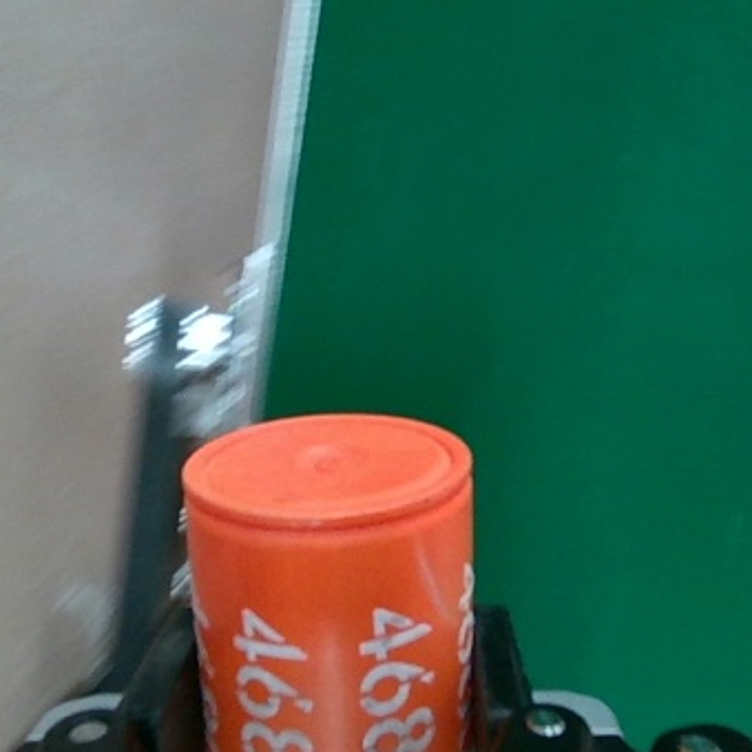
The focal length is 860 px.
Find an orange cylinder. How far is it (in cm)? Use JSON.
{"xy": [328, 518], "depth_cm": 11.9}
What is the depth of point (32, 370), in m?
0.244
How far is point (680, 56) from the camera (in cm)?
21.9
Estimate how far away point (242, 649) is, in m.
0.127
